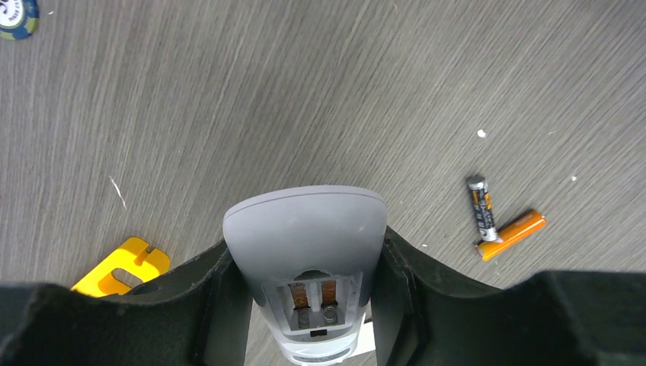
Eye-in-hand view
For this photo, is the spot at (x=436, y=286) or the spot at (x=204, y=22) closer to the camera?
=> The spot at (x=436, y=286).
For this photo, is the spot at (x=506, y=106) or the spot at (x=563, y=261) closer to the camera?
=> The spot at (x=506, y=106).
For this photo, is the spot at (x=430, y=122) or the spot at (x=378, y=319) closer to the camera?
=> The spot at (x=378, y=319).
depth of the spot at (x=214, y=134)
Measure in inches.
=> Looks like 8.0 inches.
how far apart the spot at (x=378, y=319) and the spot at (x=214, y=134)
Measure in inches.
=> 5.9 inches
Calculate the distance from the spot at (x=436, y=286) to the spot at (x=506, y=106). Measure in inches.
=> Close to 5.7 inches.
